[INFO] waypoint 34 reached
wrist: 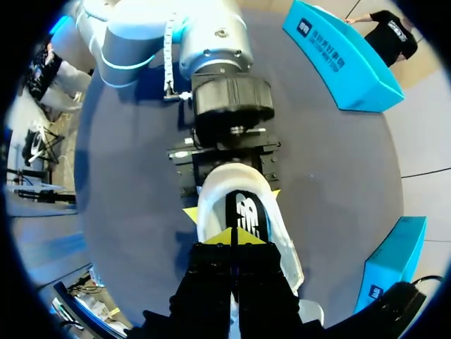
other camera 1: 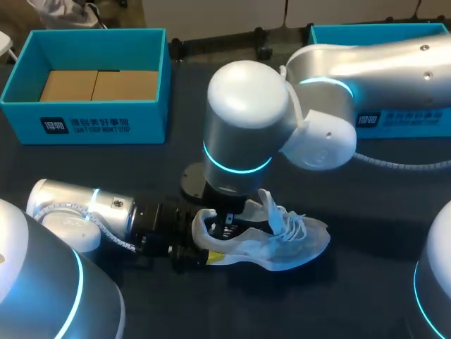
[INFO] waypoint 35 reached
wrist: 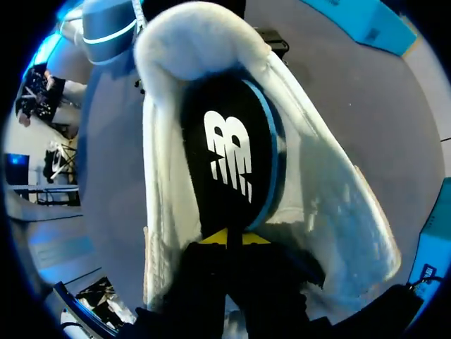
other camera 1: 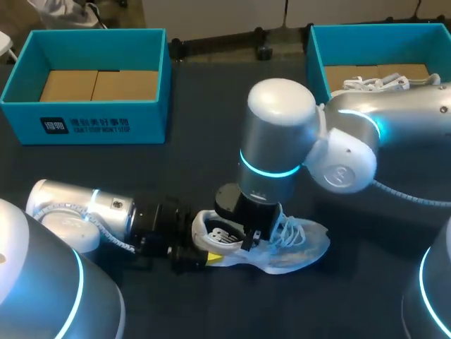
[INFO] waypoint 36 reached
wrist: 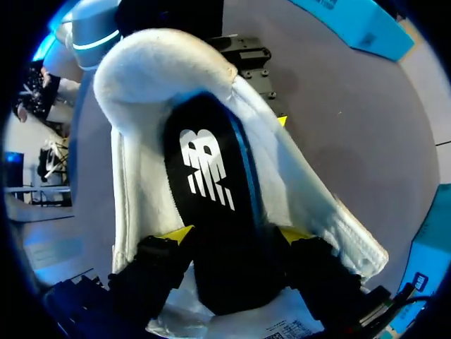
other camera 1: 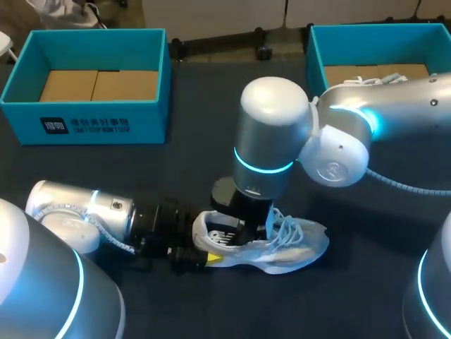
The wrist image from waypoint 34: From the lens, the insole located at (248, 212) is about 17 cm away.
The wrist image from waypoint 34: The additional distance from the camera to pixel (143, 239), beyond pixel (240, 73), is 5 cm.
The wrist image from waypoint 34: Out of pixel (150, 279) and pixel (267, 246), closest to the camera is pixel (267, 246).
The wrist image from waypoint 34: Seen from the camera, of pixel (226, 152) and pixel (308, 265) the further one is pixel (308, 265).
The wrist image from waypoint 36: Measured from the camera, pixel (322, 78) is 13 cm away.
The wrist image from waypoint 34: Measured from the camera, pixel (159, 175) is 21 cm away.
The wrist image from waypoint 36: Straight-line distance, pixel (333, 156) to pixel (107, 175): 28 cm.
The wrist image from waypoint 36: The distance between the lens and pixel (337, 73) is 13 cm.
